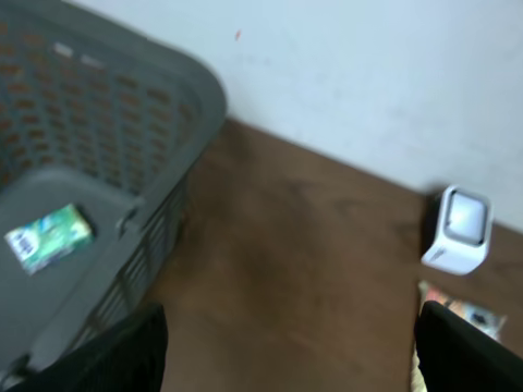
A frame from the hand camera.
Should the gripper move right or left so that it ends up closer to the green packet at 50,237?
left
For moving the green packet to the basket at 82,110, state the direction in the image: up or down.
up
Tell me if the basket at 82,110 is on the right or left side of the gripper as shown in the photo.
left
Will moving the gripper forward by 0.5 m undershoot the green packet at the fingertips?
nope
